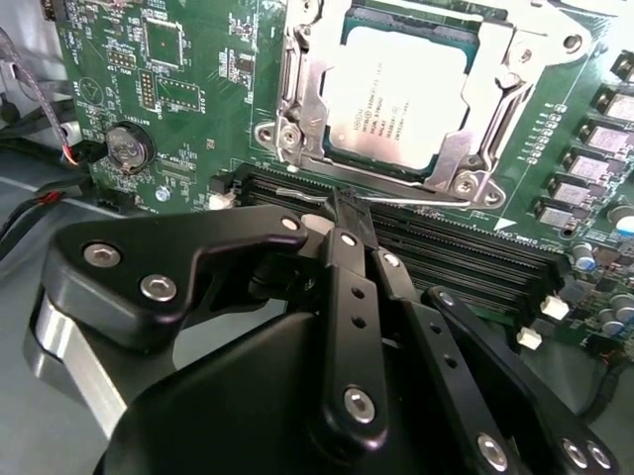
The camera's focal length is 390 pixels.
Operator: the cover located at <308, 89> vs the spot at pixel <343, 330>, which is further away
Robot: It would be the cover located at <308, 89>.
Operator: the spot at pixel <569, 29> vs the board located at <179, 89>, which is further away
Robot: It would be the board located at <179, 89>.
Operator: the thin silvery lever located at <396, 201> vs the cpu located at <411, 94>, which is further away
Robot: It would be the thin silvery lever.
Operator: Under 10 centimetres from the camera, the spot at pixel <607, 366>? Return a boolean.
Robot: False
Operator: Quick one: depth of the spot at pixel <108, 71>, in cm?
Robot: About 16.7 centimetres.
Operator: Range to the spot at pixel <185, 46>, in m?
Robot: Estimated at 0.151 metres.
